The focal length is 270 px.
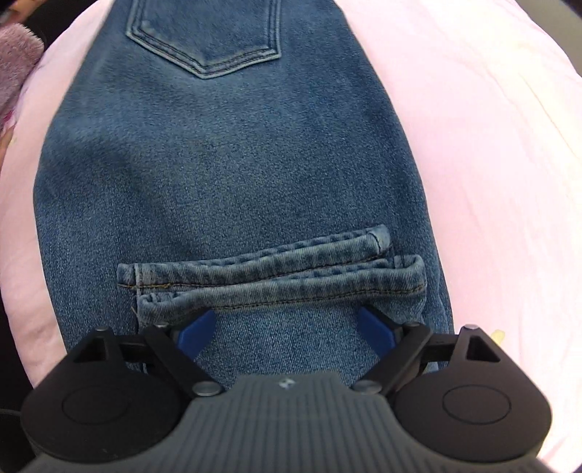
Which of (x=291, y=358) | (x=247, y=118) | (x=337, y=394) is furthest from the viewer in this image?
(x=247, y=118)

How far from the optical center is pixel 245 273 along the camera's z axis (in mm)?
139

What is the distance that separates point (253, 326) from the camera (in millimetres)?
134

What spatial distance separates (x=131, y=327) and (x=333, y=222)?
13.1 centimetres

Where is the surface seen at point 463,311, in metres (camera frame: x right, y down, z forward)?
(0.115, 0.044, 0.150)

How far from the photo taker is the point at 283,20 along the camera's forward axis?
18.5 cm

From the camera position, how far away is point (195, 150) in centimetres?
14.9

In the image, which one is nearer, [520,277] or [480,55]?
[520,277]

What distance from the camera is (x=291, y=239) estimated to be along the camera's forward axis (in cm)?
14.3

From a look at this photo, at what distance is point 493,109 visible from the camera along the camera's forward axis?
19.0 cm

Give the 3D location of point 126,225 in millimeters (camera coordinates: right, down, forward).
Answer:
(-99, -12, 143)

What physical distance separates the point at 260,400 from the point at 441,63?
297 millimetres

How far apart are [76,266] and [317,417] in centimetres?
16.8

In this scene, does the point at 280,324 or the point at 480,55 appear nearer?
the point at 280,324

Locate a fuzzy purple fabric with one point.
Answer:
[16, 55]

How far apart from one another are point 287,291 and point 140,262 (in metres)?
0.086

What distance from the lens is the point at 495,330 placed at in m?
0.149

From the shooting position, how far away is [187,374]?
2.41 inches
